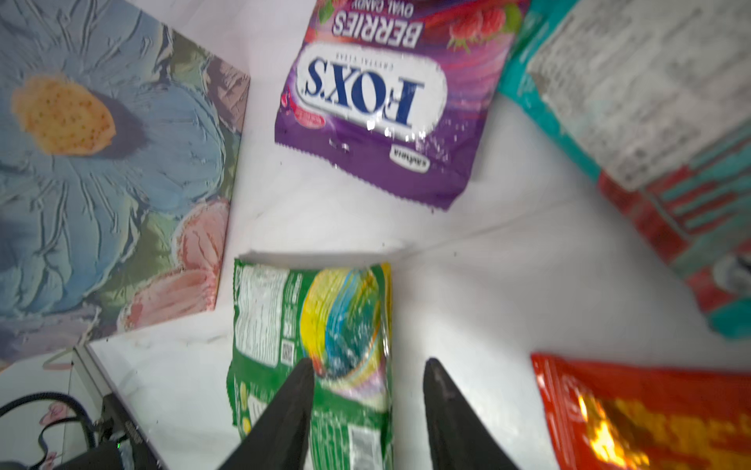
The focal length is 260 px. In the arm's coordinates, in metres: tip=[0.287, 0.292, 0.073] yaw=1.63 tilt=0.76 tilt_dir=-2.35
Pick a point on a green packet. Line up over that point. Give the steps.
Green packet: at (317, 314)
Going straight down, the gripper lands at: (421, 326)
Error right in the picture ≈ -0.053 m
Error up in the picture ≈ 0.005 m
Picture right, in the arm's axes = (cos(yaw), sin(yaw)) = (cos(1.63), sin(1.63)) = (-0.059, 0.998)
Picture up, in the arm's axes = (-sin(yaw), cos(yaw)) = (-0.998, -0.059)
Move = error right × picture right + error up × picture up = -0.053 × (-0.059, 0.998) + 0.005 × (-0.998, -0.059) = (-0.002, -0.053) m
New position = tip + move = (0.287, 0.292) + (-0.002, -0.053) = (0.285, 0.239) m
Length of the move = √((-0.002)² + (-0.053)²) = 0.053 m
Lined up to begin with (within 0.02 m)? 0.053 ≥ 0.02, so no
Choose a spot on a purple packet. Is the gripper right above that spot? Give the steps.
Purple packet: at (394, 74)
Going straight down, the gripper lands at: (421, 326)
Error right in the picture ≈ -0.001 m
Error up in the picture ≈ 0.121 m
Picture right, in the arm's axes = (cos(yaw), sin(yaw)) = (cos(1.63), sin(1.63)) = (-0.059, 0.998)
Picture up, in the arm's axes = (-sin(yaw), cos(yaw)) = (-0.998, -0.059)
Move = error right × picture right + error up × picture up = -0.001 × (-0.059, 0.998) + 0.121 × (-0.998, -0.059) = (-0.121, -0.008) m
New position = tip + move = (0.287, 0.292) + (-0.121, -0.008) = (0.166, 0.284) m
Length of the move = √((-0.121)² + (-0.008)²) = 0.121 m
Lined up (within 0.02 m)? 0.121 ≥ 0.02, so no
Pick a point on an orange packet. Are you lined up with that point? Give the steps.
Orange packet: at (635, 418)
Going straight down, the gripper lands at: (421, 326)
Error right in the picture ≈ 0.081 m
Error up in the picture ≈ -0.015 m
Picture right, in the arm's axes = (cos(yaw), sin(yaw)) = (cos(1.63), sin(1.63)) = (-0.059, 0.998)
Picture up, in the arm's axes = (-sin(yaw), cos(yaw)) = (-0.998, -0.059)
Move = error right × picture right + error up × picture up = 0.081 × (-0.059, 0.998) + (-0.015) × (-0.998, -0.059) = (0.010, 0.082) m
New position = tip + move = (0.287, 0.292) + (0.010, 0.082) = (0.297, 0.374) m
Length of the move = √(0.010² + 0.082²) = 0.083 m
Lined up (within 0.02 m)? 0.083 ≥ 0.02, so no
